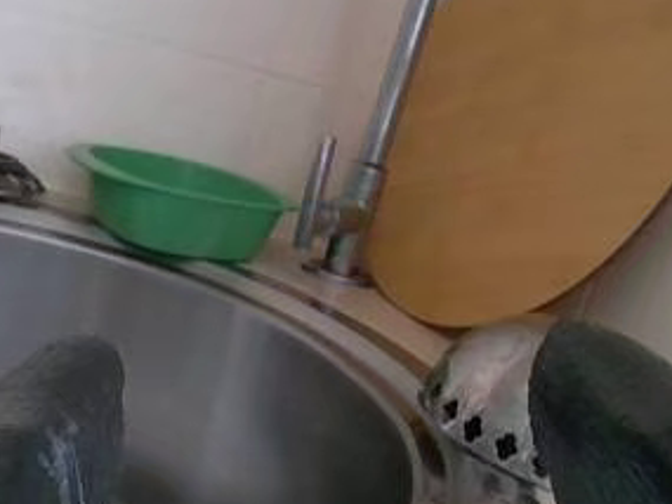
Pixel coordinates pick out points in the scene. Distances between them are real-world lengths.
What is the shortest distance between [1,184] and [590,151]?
35.0 centimetres

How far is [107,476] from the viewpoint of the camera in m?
0.090

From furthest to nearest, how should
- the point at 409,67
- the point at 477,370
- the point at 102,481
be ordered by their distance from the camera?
the point at 409,67 → the point at 477,370 → the point at 102,481

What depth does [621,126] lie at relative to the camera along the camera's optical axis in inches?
20.36

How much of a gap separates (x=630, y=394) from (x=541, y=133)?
1.611ft

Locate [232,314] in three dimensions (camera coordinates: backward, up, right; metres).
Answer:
(-0.541, -0.036, -0.060)

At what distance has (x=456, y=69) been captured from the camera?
25.57 inches

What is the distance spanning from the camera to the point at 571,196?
0.526 m

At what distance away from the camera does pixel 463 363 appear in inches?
17.22

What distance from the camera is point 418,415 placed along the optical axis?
0.436 metres

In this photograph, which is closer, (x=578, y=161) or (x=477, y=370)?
(x=477, y=370)

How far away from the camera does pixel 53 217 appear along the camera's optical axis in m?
0.586

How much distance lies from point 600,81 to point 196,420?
29.1cm

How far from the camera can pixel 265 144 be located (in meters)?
0.699

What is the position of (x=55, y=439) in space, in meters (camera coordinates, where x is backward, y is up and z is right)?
(-0.071, -0.014, -0.022)

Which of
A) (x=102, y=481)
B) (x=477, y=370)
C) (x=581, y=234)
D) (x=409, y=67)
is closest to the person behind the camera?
(x=102, y=481)

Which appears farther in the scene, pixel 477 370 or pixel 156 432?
pixel 156 432

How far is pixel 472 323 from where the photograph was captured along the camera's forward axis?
1.808 feet

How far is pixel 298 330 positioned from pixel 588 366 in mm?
434

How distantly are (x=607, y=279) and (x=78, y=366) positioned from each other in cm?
47.3

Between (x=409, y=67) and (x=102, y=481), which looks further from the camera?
(x=409, y=67)

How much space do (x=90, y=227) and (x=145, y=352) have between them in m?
0.095

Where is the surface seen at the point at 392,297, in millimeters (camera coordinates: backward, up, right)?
(-613, -29, 35)
